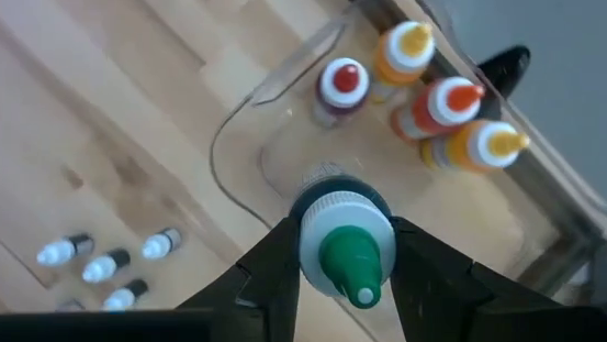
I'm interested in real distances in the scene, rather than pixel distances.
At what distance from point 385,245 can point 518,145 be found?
0.499 feet

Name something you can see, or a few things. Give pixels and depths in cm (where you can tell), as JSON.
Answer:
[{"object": "green-capped bottle", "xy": [347, 242], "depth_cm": 8.6}, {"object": "clear tub", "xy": [298, 69]}]

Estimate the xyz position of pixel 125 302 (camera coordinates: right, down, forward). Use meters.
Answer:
(-0.136, 0.101, 0.274)

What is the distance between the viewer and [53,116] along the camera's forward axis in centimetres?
30.9

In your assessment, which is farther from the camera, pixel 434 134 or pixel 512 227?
pixel 512 227

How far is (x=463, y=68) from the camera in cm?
31.0

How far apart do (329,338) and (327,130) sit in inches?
7.05

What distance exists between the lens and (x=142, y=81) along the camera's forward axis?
30.9cm

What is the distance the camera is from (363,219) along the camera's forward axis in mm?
92

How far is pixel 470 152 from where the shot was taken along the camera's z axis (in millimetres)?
217

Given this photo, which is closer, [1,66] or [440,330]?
[440,330]

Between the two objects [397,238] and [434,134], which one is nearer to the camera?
[397,238]

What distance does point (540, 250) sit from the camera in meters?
0.306

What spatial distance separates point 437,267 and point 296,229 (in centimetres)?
3.8

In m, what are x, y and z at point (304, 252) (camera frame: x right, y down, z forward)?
(0.000, 0.021, 0.092)

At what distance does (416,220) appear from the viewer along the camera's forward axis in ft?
1.013

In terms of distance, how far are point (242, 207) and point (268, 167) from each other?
0.041m

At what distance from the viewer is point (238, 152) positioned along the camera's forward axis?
0.308 m
